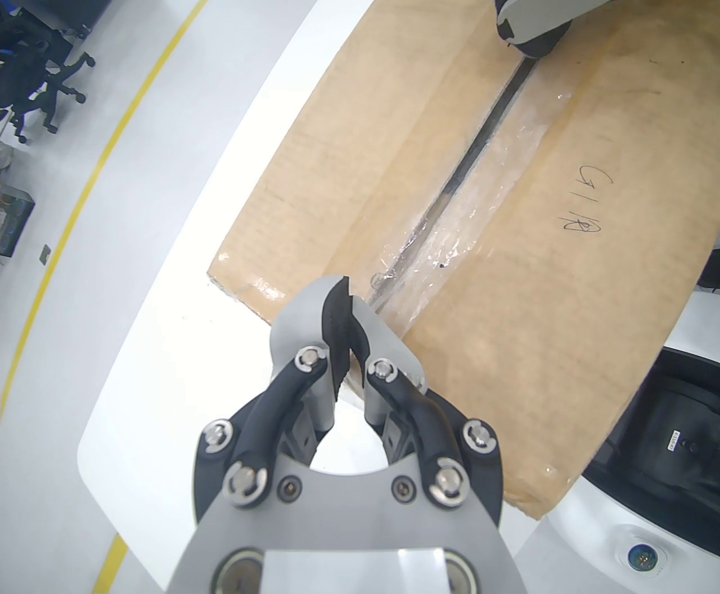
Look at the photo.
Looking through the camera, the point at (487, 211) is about 13.5 cm away.
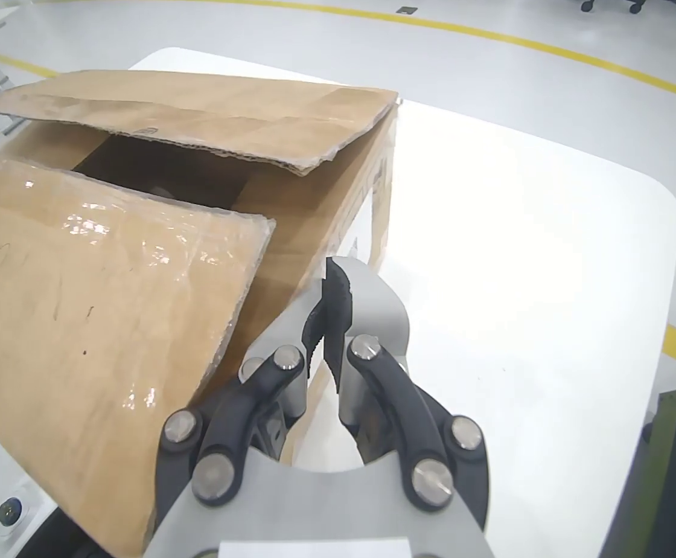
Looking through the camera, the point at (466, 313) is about 27.1 cm away.
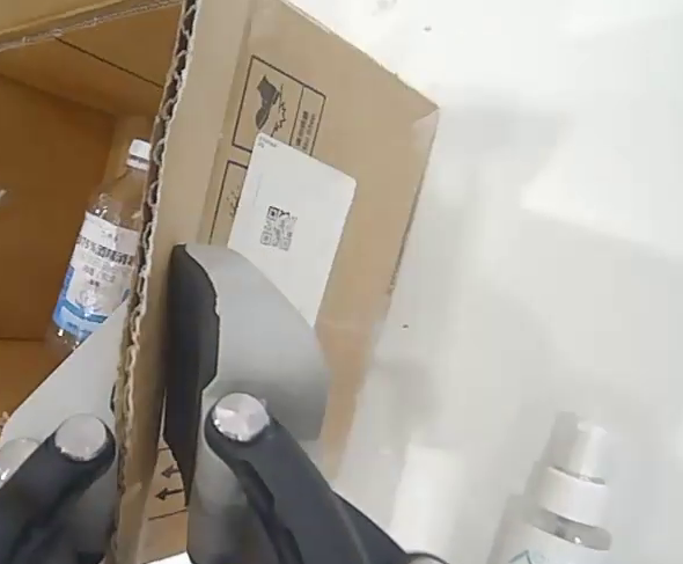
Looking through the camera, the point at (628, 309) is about 31.4 cm away.
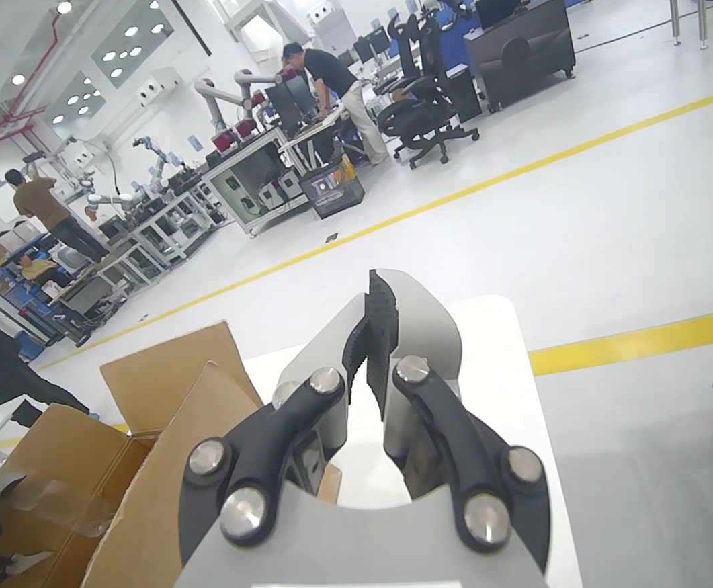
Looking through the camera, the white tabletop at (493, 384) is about 42.5 cm away.
